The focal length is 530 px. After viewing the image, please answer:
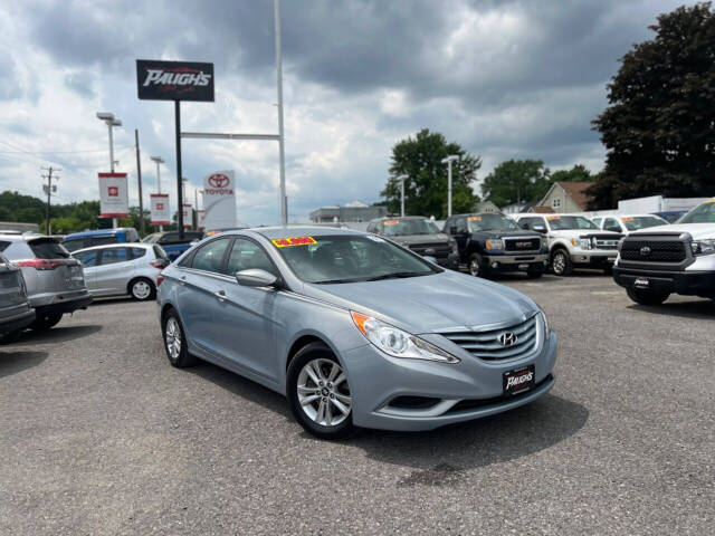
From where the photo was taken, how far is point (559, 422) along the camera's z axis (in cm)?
396

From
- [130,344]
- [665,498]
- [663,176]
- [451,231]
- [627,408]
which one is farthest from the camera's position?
[663,176]

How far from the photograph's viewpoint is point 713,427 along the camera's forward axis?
3816mm

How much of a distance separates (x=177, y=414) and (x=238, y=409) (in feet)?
1.65

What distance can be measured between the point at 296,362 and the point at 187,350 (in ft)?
7.71

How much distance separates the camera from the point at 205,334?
524cm

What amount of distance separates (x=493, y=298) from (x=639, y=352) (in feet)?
10.1

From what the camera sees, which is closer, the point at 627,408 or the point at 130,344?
the point at 627,408

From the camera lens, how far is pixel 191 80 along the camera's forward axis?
25.1 metres

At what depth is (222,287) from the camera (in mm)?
5004

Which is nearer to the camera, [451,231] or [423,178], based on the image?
[451,231]

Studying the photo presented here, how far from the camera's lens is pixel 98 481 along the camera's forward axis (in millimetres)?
3279

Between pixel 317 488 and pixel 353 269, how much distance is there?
1994mm

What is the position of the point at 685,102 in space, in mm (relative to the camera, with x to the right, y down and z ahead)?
(20569, -10407, 33219)

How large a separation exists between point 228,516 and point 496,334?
1991 millimetres

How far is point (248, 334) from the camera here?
177 inches

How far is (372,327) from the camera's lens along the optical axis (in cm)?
349

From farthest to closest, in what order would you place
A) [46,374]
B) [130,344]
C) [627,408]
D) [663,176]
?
[663,176], [130,344], [46,374], [627,408]

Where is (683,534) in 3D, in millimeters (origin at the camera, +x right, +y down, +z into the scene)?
(1551, 1269, 2521)

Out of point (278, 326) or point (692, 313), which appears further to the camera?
point (692, 313)

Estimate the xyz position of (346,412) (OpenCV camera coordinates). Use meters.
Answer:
(-0.07, 0.99, 3.62)

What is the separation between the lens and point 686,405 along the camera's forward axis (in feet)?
14.0

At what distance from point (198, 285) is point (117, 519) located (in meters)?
2.86
